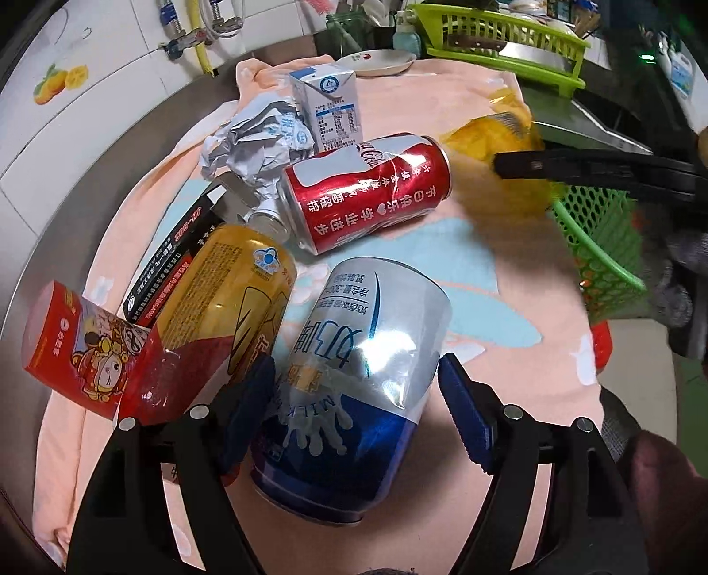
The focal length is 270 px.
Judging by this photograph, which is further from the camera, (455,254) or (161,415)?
(455,254)

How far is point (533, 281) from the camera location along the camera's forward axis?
0.539 feet

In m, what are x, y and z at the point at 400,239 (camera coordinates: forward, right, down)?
(0.199, 0.032, -0.034)

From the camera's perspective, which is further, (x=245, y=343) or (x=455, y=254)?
(x=455, y=254)

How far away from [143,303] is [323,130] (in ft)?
0.62

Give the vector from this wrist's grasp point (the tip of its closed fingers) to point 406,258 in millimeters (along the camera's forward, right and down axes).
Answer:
(59, 36, -54)

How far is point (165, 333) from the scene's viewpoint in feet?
0.35

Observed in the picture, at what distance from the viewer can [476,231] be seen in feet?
0.63

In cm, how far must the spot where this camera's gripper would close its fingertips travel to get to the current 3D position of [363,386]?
4.4

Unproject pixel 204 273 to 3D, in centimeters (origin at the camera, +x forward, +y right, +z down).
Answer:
(12.4, -7.8, -0.6)

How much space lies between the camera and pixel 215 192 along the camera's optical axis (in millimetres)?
155

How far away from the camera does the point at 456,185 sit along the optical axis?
223 millimetres

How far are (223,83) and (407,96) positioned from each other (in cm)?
38.7

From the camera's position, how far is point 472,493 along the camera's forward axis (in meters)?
0.10

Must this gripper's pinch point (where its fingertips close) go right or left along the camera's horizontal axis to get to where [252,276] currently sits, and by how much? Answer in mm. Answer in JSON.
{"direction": "left", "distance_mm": 52}

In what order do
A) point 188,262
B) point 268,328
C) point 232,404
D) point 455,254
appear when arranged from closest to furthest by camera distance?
point 232,404
point 268,328
point 188,262
point 455,254

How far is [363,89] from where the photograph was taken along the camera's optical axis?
0.39 meters

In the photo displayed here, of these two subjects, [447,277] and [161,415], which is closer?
[161,415]

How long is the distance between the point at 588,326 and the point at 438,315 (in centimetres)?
13.7

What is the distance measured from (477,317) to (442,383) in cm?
7.2

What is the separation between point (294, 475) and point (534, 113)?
0.55 m

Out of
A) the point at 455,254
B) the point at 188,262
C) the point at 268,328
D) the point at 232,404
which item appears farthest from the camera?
the point at 455,254

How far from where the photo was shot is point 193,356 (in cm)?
10.2

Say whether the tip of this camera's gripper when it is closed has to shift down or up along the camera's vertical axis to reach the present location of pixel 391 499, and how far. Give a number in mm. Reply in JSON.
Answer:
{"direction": "down", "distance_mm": 76}

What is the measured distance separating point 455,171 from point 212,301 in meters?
0.23

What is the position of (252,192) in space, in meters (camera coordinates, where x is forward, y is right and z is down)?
(0.174, -0.073, -0.066)

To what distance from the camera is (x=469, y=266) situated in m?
0.18
